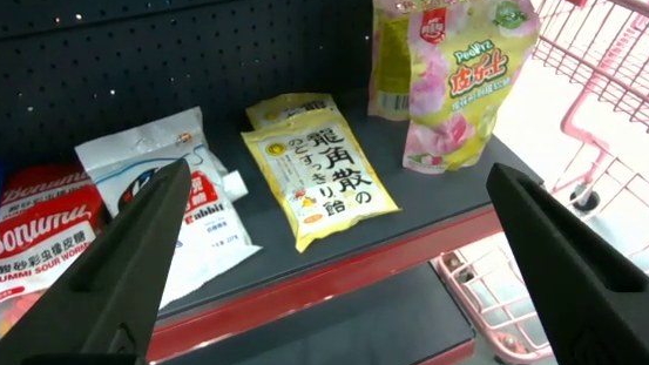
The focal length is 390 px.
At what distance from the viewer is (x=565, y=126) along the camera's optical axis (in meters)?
0.831

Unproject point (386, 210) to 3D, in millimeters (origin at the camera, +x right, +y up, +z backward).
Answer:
(70, -33, -453)

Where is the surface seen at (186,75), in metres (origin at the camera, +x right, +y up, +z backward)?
(-0.185, 0.141, -0.510)

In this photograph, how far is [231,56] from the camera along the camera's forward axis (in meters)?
0.518

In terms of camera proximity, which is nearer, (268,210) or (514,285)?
(268,210)

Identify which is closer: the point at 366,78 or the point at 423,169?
the point at 423,169

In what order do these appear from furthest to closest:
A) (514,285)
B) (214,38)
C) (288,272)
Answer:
(514,285) > (214,38) > (288,272)

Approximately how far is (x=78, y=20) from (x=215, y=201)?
247 mm

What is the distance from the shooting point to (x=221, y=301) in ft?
1.254

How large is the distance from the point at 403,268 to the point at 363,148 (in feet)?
0.571

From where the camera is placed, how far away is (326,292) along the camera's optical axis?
426 mm

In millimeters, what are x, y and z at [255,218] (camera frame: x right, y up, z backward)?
(-82, -43, -448)

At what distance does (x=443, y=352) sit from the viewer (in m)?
0.743

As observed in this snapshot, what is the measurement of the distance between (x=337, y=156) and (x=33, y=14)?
360mm

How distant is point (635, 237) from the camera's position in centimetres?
110.0

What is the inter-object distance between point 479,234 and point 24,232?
0.507m

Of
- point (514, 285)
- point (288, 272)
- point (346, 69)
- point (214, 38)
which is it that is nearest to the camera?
point (288, 272)

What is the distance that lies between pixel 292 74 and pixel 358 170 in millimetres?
194

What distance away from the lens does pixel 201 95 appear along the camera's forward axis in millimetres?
537

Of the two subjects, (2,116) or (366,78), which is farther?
(366,78)

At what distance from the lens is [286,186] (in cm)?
45.4

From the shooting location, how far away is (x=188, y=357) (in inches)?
27.78

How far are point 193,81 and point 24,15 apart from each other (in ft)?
0.611
